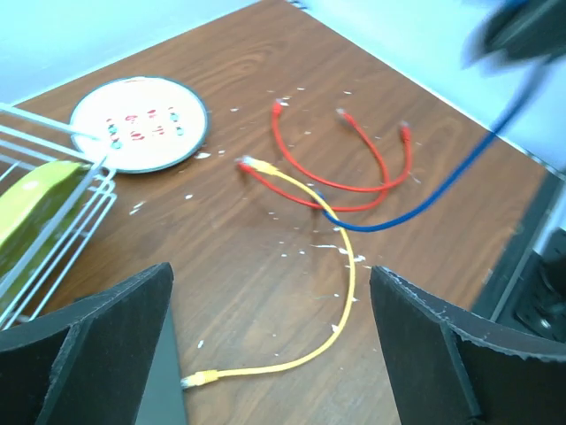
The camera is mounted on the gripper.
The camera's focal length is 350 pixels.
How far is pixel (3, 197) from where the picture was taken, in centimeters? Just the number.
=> 25.4
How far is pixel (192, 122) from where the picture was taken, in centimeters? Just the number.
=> 54.7
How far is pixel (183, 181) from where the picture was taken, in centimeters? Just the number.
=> 50.3
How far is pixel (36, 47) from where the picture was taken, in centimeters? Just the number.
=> 50.6
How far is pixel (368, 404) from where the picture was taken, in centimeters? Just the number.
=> 38.9
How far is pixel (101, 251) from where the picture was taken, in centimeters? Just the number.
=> 43.1
